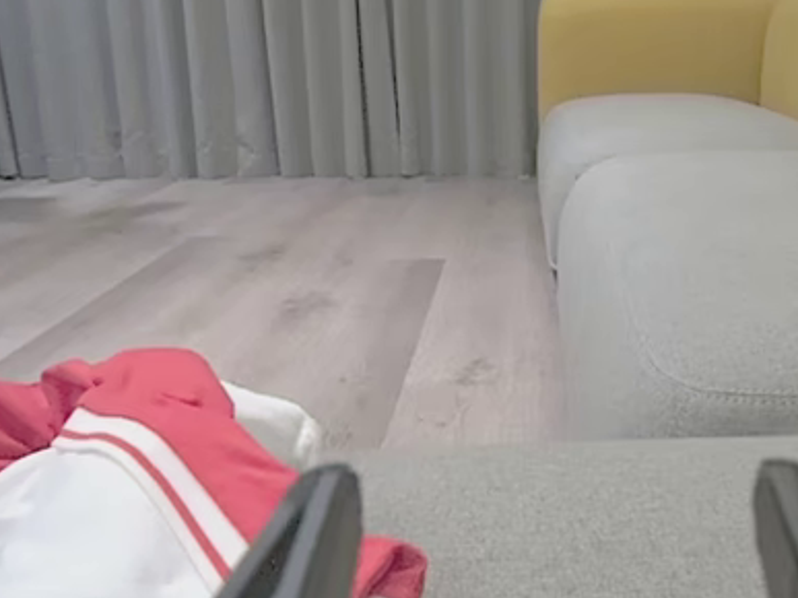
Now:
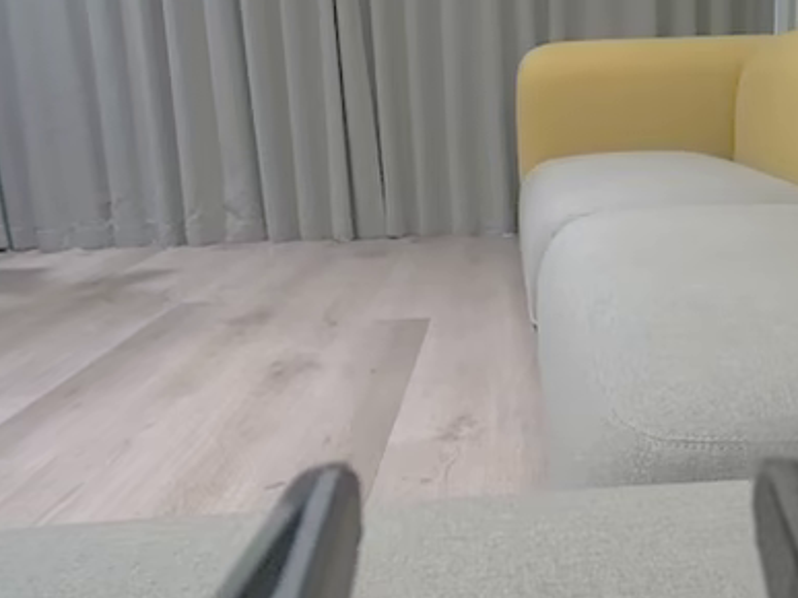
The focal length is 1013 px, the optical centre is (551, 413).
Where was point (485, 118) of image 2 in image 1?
[504, 55]
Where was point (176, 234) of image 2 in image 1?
[187, 166]
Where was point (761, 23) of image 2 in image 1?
out of view
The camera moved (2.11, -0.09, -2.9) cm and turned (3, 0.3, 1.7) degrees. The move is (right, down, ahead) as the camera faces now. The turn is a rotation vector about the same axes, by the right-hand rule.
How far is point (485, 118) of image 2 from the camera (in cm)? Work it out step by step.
Same point in image 1: (504, 55)
Lens distortion: small
Corrected for the turn = (504, 55) rotated by (-3, -0.3, -1.7) degrees = (490, 115)
Shift in x = 490 - 485 = 5 px, too small to triangulate
Depth ≈ 370.7 cm
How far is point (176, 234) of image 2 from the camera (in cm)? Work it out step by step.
Same point in image 1: (187, 166)
Lens distortion: small
Corrected for the turn = (187, 166) rotated by (-3, -0.3, -1.7) degrees = (179, 232)
Shift in x = 179 - 176 = 3 px, too small to triangulate
Depth ≈ 375.7 cm
